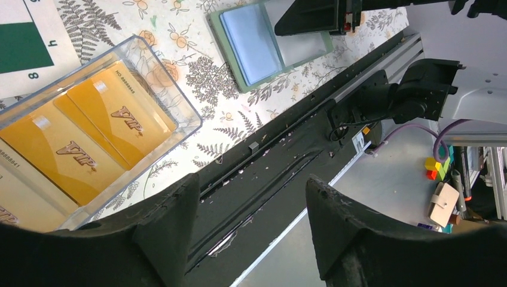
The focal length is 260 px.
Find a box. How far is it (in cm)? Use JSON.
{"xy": [88, 131], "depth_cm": 22.9}
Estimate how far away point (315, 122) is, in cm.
42.4
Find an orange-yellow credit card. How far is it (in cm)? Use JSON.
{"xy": [45, 137], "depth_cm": 21.2}
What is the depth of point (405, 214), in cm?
61.0
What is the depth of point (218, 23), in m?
0.32
